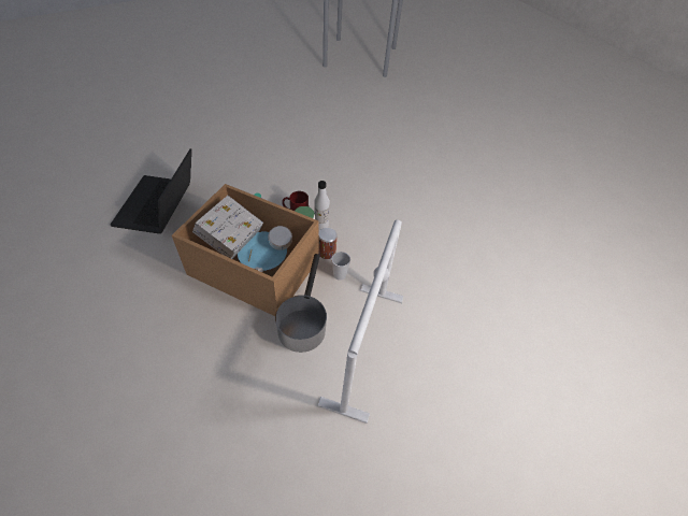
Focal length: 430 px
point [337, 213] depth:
185 centimetres
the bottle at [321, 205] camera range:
167 centimetres
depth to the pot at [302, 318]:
150 centimetres
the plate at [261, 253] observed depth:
154 centimetres
